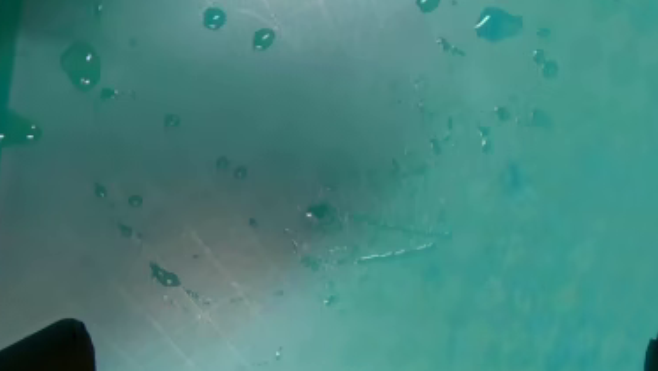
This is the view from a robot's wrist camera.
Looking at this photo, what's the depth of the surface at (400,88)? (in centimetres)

That's 16.5 centimeters.

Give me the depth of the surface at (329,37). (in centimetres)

Depth: 15.4 centimeters.

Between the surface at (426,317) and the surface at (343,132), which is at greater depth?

That would be the surface at (426,317).

